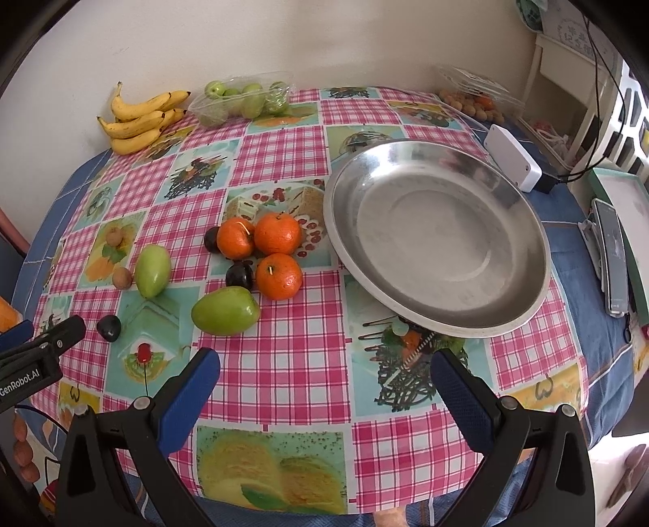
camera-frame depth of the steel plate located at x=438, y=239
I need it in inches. 8.5
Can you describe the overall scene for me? A table is covered with a pink and white checked cloth decorated with fruit pictures. Loose fruit, including oranges and green fruit, is spread out beside a large round metal dish, with a bunch of bananas and a clear container of green fruit near the wall. Black gripper arms with blue pads reach in from the bottom of the picture.
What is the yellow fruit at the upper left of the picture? It is a bunch of bananas.
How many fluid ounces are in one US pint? One US pint is 16 US fluid ounces.
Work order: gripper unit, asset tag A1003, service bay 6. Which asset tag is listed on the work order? A1003
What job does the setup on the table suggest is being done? It looks like fruit on the table is being picked up, probably to go into the big metal dish.
